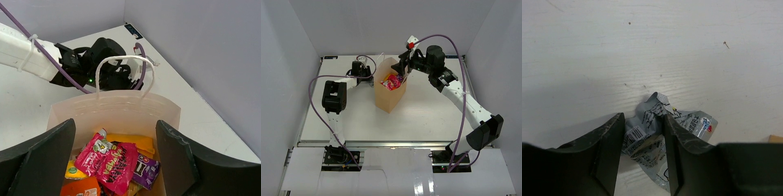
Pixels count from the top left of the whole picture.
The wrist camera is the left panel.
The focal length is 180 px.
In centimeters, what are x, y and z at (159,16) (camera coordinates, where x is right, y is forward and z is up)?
(10.6, 69.1, 30.0)

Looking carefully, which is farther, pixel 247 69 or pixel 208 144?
pixel 208 144

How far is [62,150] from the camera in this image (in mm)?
116

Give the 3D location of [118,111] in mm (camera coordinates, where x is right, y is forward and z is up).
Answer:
(-22, 328, -25)

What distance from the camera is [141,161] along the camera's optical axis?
334 mm

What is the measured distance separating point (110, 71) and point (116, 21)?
1.731ft

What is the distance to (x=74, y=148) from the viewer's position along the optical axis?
0.42m

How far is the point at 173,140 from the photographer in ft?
0.33

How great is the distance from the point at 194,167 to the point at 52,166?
0.07m

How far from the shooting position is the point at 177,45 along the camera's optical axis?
2.220 feet

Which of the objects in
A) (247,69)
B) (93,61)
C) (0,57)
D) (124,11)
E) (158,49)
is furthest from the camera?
(124,11)

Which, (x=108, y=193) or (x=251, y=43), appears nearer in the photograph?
(x=108, y=193)

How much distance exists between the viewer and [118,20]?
86.4 cm

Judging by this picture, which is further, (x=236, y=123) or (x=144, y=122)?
(x=236, y=123)

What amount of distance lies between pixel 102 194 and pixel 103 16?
2.358 feet

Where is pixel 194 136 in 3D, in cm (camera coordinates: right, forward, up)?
(19.4, 56.1, -11.7)

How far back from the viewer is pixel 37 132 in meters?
0.51

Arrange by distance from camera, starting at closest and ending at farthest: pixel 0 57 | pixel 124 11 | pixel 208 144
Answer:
pixel 0 57, pixel 208 144, pixel 124 11

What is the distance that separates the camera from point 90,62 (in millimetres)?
399

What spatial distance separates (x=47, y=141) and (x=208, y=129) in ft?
1.87

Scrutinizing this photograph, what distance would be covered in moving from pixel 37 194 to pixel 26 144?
0.079 feet

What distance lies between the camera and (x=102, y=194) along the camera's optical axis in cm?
31.8

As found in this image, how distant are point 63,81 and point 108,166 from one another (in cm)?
19.4
